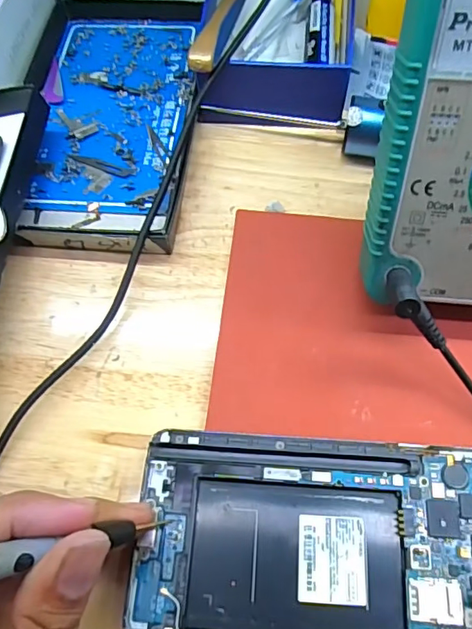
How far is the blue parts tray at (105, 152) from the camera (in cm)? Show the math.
Edges: (129, 22), (93, 250)
True size ≈ 13.2 cm
Apparent size = √((129 - 93)² + (250 - 22)²) = 231 px
Focal length ≈ 510 px
Depth = focal length × true size / apparent size = 510 × 13.2 / 231 = 29.1 cm
